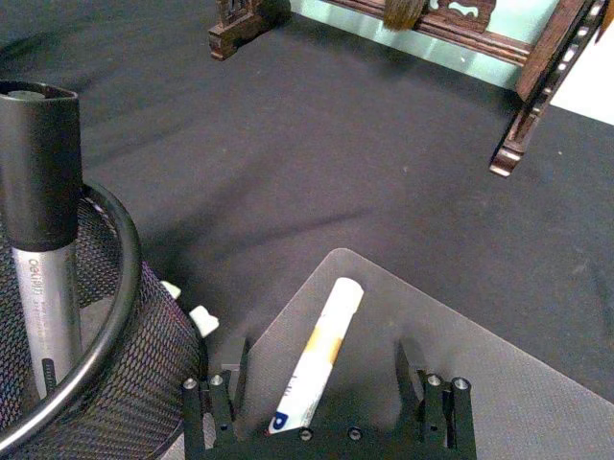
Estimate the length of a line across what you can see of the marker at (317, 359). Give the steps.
Physical size ~ 1.5 cm
Edges: (301, 352), (332, 366)
Apparent size = sqrt((332 - 301)**2 + (366 - 352)**2) = 34 px
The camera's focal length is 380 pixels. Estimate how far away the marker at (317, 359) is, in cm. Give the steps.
Depth = focal length * physical size / apparent size = 380 * 1.5 / 34 = 16.8 cm
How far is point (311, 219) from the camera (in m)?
0.230
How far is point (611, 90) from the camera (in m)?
0.268
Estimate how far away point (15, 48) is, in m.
0.340
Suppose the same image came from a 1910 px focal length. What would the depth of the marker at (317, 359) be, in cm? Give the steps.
Depth = focal length * physical size / apparent size = 1910 * 1.5 / 34 = 84.3 cm
